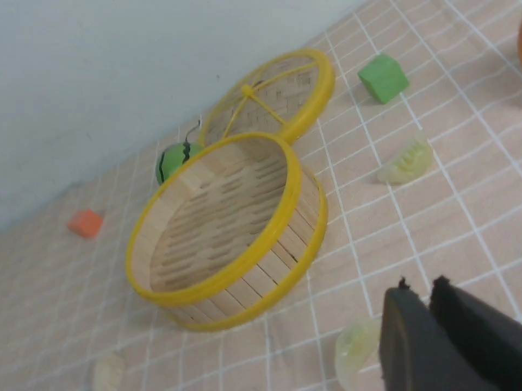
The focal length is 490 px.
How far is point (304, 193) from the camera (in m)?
0.465
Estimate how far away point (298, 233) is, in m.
0.454
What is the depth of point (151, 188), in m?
0.774
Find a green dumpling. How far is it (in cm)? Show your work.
Location: (353, 347)
Opposite edges: (337, 338), (369, 357)
Size in the image = √((369 − 337)² + (357 − 338)²) = 37 px
Physical size ≈ 2.8 cm
Depth = focal length × physical size ÷ size in the image = 490 × 2.8 ÷ 37 = 37.1 cm
